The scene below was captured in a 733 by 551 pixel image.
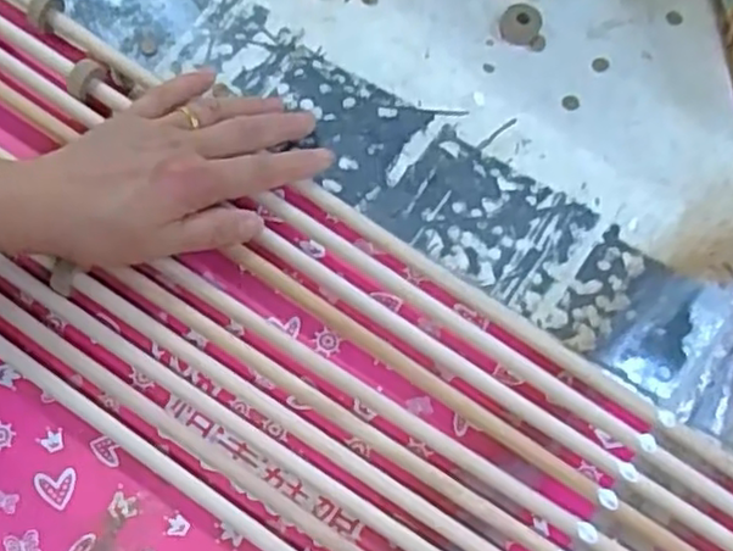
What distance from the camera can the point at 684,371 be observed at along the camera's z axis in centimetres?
47.2

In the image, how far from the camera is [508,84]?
0.535 metres

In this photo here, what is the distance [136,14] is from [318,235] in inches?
7.63

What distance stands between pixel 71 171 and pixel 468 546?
0.286 meters

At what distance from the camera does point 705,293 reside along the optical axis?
0.497 m

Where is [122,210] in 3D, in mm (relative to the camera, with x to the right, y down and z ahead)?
(-127, -33, 391)

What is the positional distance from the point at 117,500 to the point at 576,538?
244mm

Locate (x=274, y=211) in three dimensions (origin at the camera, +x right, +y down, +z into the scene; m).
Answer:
(-0.057, -0.036, 0.460)

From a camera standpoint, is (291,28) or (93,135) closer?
(93,135)

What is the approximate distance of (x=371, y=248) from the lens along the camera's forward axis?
1.543 ft

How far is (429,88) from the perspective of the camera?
0.524 m

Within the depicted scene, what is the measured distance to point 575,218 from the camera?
1.652 feet

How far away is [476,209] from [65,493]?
29.4 cm

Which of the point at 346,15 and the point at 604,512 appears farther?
the point at 346,15

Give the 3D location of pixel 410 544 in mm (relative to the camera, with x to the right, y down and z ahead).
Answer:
(22, 143, 402)

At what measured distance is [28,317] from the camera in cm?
41.2

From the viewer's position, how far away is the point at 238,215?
433 millimetres

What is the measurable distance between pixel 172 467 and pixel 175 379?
4.9 centimetres

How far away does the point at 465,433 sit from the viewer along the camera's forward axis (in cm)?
43.4

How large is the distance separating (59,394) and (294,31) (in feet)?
0.913
